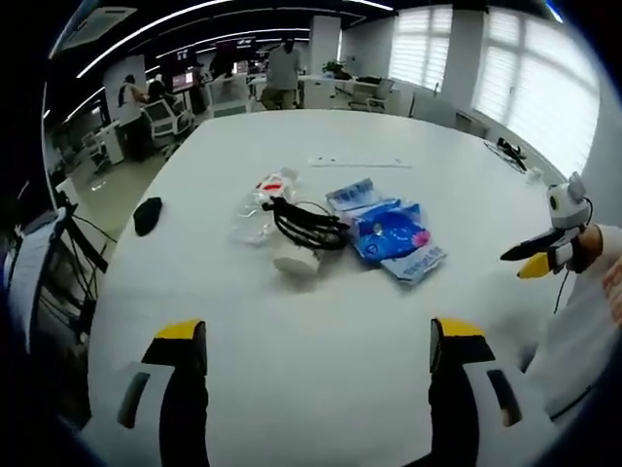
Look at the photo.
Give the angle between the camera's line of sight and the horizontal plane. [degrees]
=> 48°.
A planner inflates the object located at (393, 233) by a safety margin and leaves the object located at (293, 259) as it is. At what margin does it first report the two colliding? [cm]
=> 5 centimeters.
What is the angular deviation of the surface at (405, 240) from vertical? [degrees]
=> 81°.
